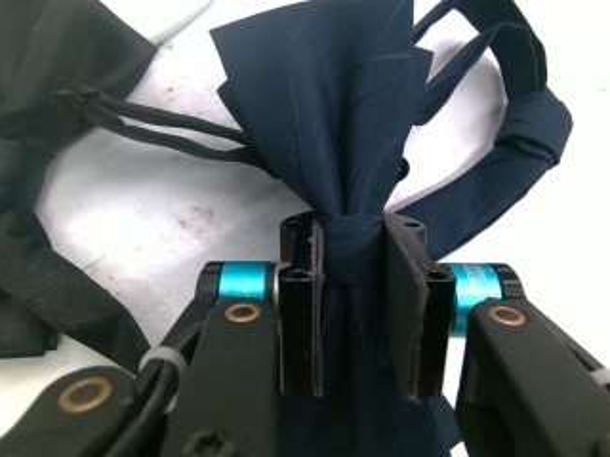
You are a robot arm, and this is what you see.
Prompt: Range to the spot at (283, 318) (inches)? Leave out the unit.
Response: 3.0

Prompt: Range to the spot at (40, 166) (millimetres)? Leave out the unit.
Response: 111

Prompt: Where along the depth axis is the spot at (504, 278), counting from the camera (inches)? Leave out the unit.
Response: 3.2

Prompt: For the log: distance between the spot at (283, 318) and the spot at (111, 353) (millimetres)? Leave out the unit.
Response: 55

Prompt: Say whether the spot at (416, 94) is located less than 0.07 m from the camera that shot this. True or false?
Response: False

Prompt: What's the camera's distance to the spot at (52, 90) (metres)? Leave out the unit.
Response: 0.107

